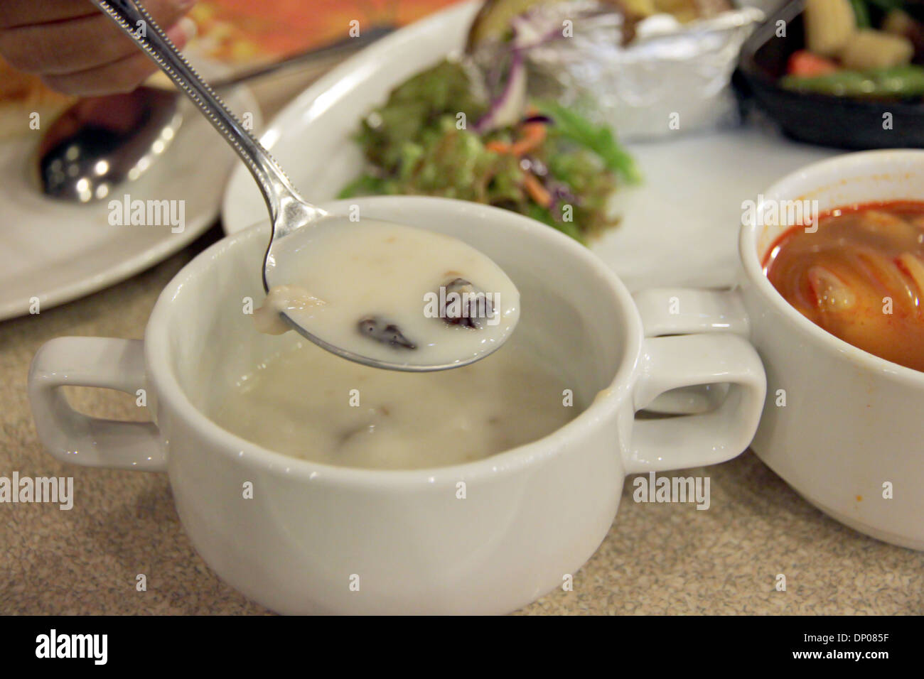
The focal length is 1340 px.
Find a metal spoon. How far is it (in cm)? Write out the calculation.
Location: (135, 131)
Endpoints: (38, 175), (384, 26)
Apparent span = √((384 - 38)² + (175 - 26)²) = 377 px
Physical span ≈ 13.1 cm
Depth = focal length · physical span / apparent span = 1340 · 13.1 / 377 = 46.6 cm
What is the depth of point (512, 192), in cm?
47.6
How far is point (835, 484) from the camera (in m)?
0.312
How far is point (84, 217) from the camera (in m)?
0.443
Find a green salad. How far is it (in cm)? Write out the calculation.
Location: (492, 153)
Endpoints: (362, 125), (637, 180)
Apparent span = √((637 - 362)² + (180 - 125)²) = 280 px
Physical span ≈ 10.2 cm
Depth = focal length · physical span / apparent span = 1340 · 10.2 / 280 = 48.8 cm
